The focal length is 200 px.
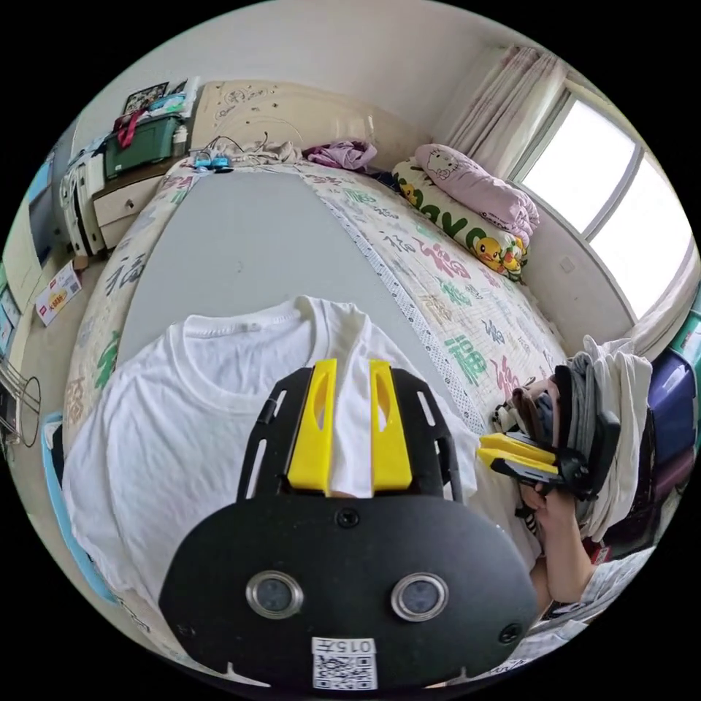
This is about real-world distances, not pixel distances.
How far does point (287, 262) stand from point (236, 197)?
40.1 cm

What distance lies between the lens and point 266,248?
34.7 centimetres

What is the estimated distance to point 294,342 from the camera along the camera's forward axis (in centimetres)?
25.6

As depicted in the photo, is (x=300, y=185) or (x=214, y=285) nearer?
(x=214, y=285)

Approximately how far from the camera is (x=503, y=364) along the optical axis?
0.421 metres

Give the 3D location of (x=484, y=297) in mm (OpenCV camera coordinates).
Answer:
(444, -201, 590)

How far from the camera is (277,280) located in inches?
12.18

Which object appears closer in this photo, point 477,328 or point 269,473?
point 269,473

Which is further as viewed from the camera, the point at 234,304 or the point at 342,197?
the point at 342,197

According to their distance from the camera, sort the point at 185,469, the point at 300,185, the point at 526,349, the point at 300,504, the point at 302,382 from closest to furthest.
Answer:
the point at 300,504 → the point at 302,382 → the point at 185,469 → the point at 526,349 → the point at 300,185

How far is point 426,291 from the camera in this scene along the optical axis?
45.5cm

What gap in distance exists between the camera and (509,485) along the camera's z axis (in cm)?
24.3

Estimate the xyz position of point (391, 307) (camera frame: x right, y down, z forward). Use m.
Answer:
(0.070, -0.091, 0.365)

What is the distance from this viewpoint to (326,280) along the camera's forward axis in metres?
0.346

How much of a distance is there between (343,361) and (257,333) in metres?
0.117

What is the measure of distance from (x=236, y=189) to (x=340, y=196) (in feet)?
1.362

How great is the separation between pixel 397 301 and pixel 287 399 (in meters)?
0.342

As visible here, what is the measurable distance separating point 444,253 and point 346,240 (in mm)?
441

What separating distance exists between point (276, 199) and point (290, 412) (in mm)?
686

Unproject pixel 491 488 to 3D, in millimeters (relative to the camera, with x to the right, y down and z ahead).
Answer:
(208, 197, 227)

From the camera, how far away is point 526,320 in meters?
0.692

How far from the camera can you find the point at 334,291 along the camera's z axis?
0.337m

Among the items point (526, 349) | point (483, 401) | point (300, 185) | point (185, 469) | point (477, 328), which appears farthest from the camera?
point (300, 185)
